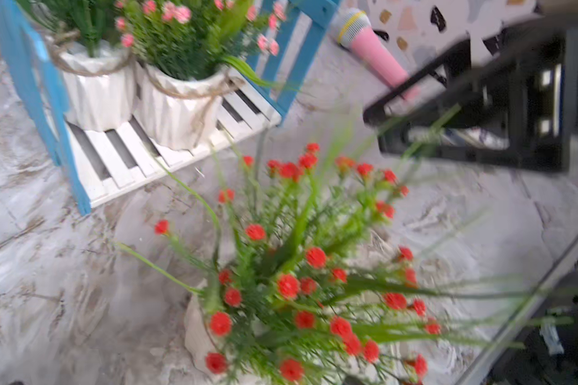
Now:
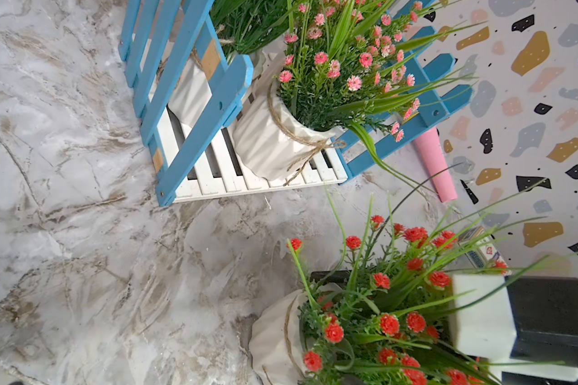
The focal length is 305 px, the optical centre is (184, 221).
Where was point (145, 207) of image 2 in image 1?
[67, 222]
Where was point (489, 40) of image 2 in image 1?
out of view
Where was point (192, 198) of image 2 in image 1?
[110, 196]
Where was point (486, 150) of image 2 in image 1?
[441, 29]
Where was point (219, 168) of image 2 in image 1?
[133, 157]
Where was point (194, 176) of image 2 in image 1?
[107, 175]
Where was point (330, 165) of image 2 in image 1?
[257, 110]
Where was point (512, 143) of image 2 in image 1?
[464, 8]
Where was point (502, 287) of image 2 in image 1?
moved
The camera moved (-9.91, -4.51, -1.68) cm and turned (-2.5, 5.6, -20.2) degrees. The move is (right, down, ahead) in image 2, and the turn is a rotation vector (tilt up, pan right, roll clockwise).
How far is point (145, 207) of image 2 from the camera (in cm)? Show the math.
In image 1: (67, 222)
Lens distortion: small
Corrected for the turn = (67, 222) rotated by (2.5, -5.6, 20.2) degrees = (41, 161)
Disparity in x = 41 − 145 = -104 px
Pixels from centre = 41 − 184 = -143 px
Depth = (focal length × move right − pixels from centre × move ahead) ÷ disparity = (305 × (-9.91) − (-143) × (-1.68)) ÷ (-104) = (-3022.55 − 240.24) ÷ (-104) = -3262.79 ÷ (-104) = 31.4 cm
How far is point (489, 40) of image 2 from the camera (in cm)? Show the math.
In image 1: out of view, so can't triangulate
Depth ≈ 56.6 cm
